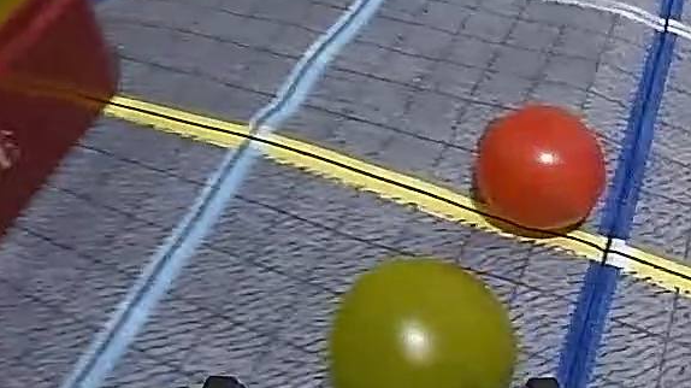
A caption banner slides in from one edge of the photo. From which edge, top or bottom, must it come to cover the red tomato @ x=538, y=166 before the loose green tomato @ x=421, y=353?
top
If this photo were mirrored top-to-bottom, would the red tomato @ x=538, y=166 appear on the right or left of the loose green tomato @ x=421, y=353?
right
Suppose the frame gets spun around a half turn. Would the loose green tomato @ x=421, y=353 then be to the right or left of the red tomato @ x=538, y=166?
right
